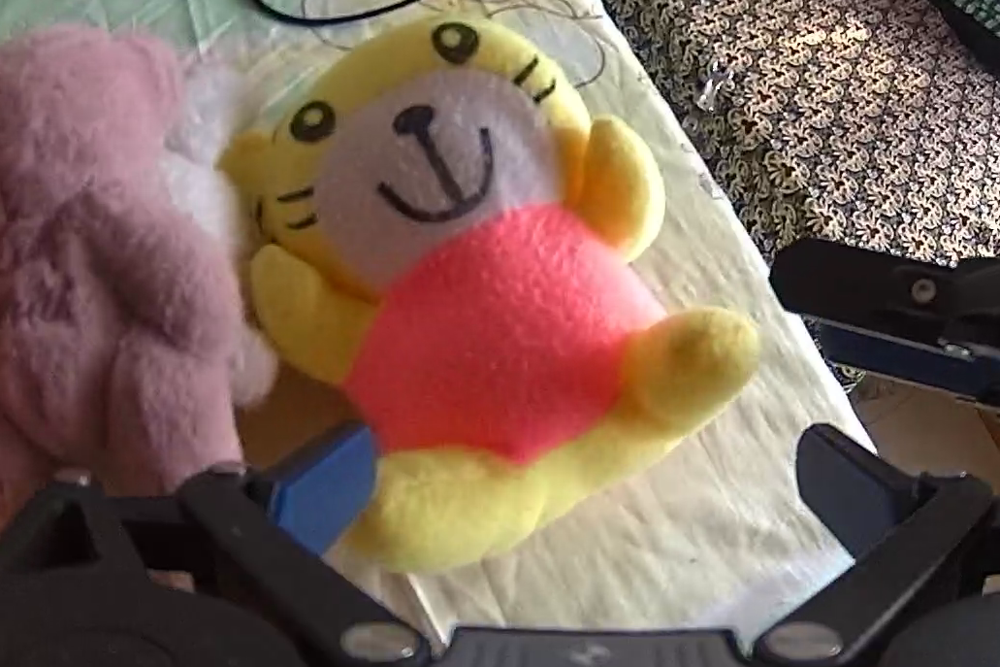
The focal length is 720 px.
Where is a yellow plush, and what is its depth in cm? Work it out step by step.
Pixel: (451, 220)
Opposite edges: (306, 372), (656, 166)
Apparent span = √((656 - 306)² + (372 - 166)²) = 406 px
Actual span ≈ 12.6 cm
Distance = focal length × actual span / apparent span = 720 × 12.6 / 406 = 22.3 cm
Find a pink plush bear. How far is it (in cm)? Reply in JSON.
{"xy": [79, 326], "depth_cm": 13.0}
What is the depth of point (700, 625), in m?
0.23
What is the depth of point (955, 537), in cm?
7.7
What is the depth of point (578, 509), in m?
0.24
